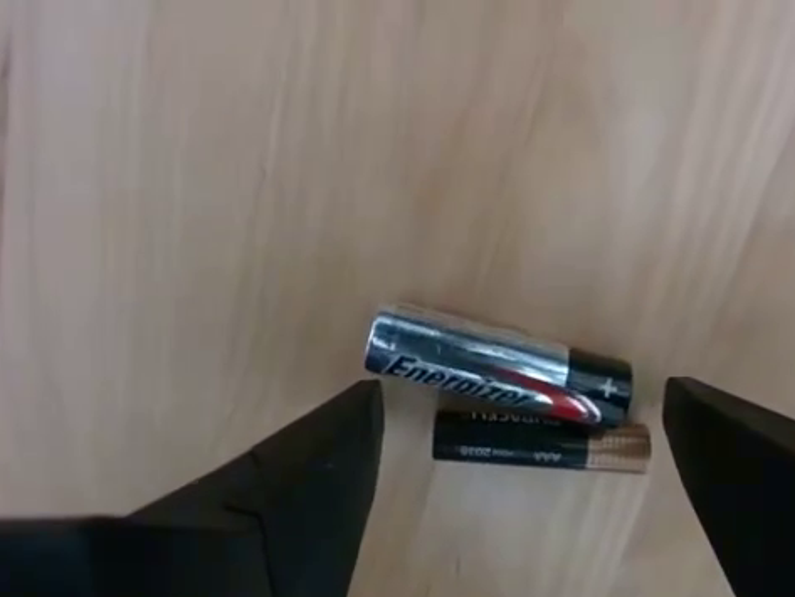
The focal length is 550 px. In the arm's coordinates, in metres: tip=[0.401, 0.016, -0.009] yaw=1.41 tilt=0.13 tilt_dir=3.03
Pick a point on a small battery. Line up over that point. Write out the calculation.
Small battery: pixel (498, 438)
Spot straight below the gripper: (524, 398)
Error right in the picture ≈ -0.006 m
Error up in the picture ≈ -0.002 m
Picture right, in the arm's axes = (cos(yaw), sin(yaw)) = (cos(1.41), sin(1.41)) = (0.160, 0.987)
Picture up, in the arm's axes = (-sin(yaw), cos(yaw)) = (-0.987, 0.160)
Move = error right × picture right + error up × picture up = -0.006 × (0.160, 0.987) + (-0.002) × (-0.987, 0.160) = (0.001, -0.006) m
New position = tip + move = (0.401, 0.016) + (0.001, -0.006) = (0.402, 0.010) m
Length of the move = √(0.001² + (-0.006)²) = 0.006 m
Already lined up (within 0.02 m)? 0.006 < 0.02, so yes
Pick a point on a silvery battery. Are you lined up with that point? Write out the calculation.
Silvery battery: pixel (431, 347)
Spot straight below the gripper: (524, 398)
Error right in the picture ≈ -0.018 m
Error up in the picture ≈ 0.016 m
Picture right, in the arm's axes = (cos(yaw), sin(yaw)) = (cos(1.41), sin(1.41)) = (0.160, 0.987)
Picture up, in the arm's axes = (-sin(yaw), cos(yaw)) = (-0.987, 0.160)
Move = error right × picture right + error up × picture up = -0.018 × (0.160, 0.987) + 0.016 × (-0.987, 0.160) = (-0.019, -0.015) m
New position = tip + move = (0.401, 0.016) + (-0.019, -0.015) = (0.382, 0.001) m
Length of the move = √((-0.019)² + (-0.015)²) = 0.024 m
Lined up (within 0.02 m)? 0.024 ≥ 0.02, so no
